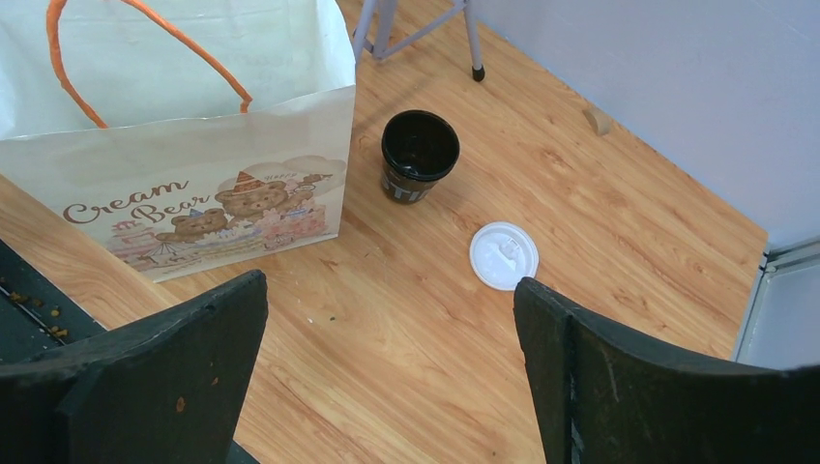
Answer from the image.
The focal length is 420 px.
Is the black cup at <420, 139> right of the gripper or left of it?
right
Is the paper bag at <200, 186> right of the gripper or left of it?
left
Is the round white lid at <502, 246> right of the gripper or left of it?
right
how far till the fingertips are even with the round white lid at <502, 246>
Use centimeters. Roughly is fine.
26 cm
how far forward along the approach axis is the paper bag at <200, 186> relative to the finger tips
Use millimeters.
144 mm
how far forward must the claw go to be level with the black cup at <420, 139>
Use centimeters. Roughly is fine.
34 cm
